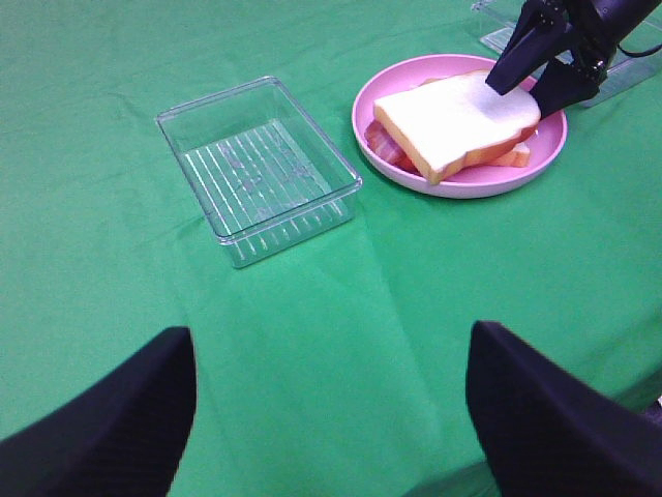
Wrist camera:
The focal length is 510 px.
**Question:** How far would the fingers have to move in a straight line to touch the plate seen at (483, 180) in m? Round it. Leave out the unit.
**Answer:** 0.40

